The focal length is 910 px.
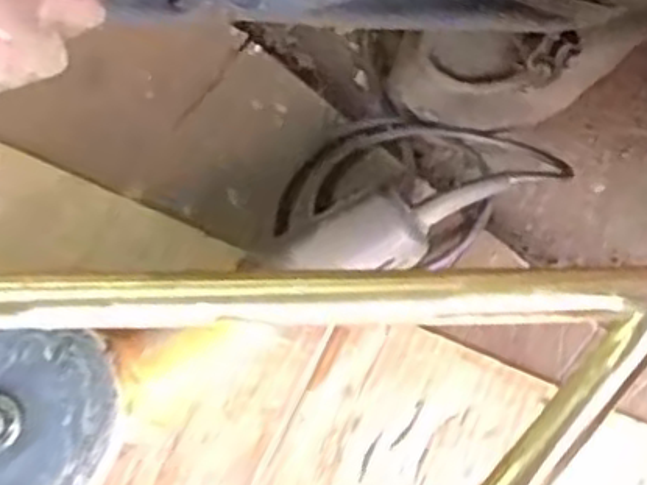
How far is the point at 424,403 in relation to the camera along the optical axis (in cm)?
58.6

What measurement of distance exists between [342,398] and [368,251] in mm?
103

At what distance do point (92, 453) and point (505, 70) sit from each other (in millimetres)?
326

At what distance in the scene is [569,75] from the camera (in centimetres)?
58.7

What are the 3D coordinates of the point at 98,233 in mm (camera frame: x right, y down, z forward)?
(-137, -9, 673)

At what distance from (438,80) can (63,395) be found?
0.279m

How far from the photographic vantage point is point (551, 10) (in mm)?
529

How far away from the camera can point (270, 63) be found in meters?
0.663

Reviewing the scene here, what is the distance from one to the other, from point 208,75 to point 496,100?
202 millimetres

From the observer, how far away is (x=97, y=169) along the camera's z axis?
66.7 centimetres

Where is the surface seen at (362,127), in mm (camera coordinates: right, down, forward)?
(29, -78, 632)

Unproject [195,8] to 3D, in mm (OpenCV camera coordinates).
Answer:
(-52, -103, 424)

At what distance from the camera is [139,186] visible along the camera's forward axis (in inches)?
26.53

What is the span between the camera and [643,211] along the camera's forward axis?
0.606m

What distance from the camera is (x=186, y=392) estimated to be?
63.0 cm

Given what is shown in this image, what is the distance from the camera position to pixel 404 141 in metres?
0.628

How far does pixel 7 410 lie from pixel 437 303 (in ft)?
1.156
